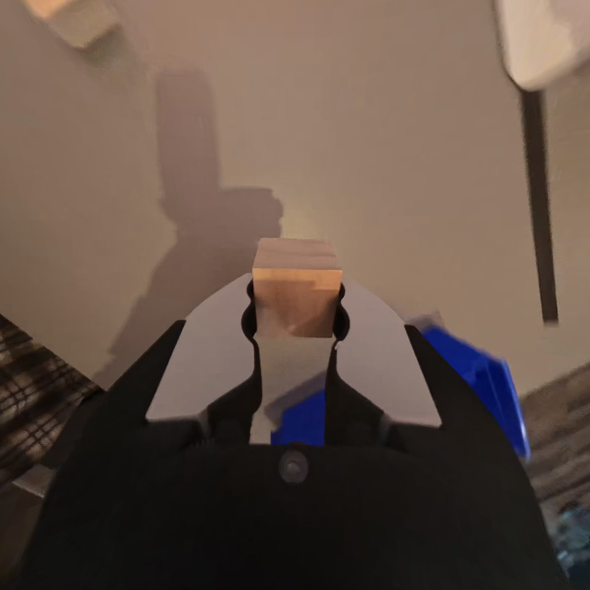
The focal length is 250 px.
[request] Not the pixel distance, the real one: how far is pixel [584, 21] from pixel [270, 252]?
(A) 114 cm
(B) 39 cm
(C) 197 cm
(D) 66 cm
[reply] (B)
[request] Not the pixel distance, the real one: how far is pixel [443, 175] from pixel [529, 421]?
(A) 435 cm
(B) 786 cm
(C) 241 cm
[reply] (C)
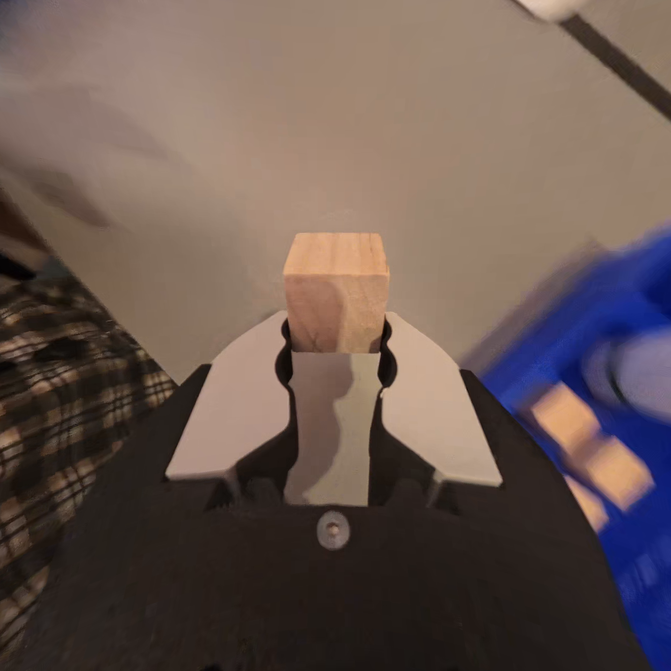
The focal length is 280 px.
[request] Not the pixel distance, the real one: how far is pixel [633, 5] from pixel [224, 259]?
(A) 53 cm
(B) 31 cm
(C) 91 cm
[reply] (A)
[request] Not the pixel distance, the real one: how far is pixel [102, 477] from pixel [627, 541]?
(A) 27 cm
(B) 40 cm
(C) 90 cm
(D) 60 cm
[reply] (B)
